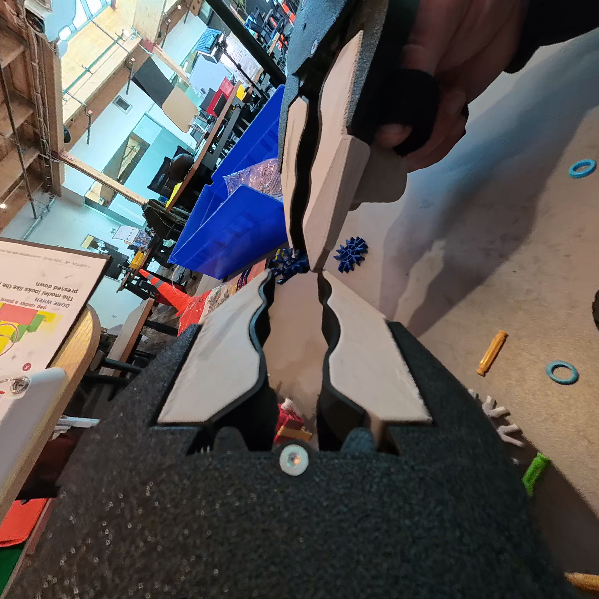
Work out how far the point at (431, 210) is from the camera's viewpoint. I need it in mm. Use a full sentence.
The camera is separated from the point at (431, 210) by 203 mm.
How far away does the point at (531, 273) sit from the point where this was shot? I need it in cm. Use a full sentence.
The estimated depth of the point at (531, 273) from the camera is 13.6 cm.
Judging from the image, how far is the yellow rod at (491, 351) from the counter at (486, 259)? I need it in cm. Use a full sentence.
The direct distance between the yellow rod at (491, 351) and the counter at (486, 259) works out to 6.0 cm.
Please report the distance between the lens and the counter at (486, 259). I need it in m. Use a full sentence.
Along the camera's viewing axis, the counter at (486, 259) is 0.156 m out.
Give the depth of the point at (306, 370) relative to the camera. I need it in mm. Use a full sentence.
Relative to the camera, the point at (306, 370) sits at a depth of 230 mm.
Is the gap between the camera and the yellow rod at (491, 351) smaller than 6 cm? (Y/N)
N.
